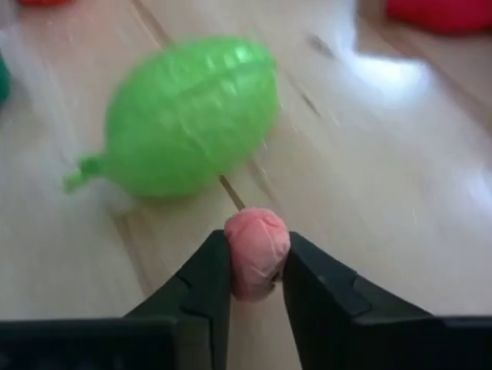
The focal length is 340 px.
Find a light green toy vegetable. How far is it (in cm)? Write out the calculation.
Location: (194, 106)
Opposite edges: (171, 47), (171, 195)
Apparent span = 195 − 47 = 148 px
Real span ≈ 4.8 cm
Distance = focal length × real span ÷ apparent span = 340 × 4.8 ÷ 148 = 11.0 cm
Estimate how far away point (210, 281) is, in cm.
7.2
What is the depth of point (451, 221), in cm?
13.4
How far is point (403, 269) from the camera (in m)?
0.124
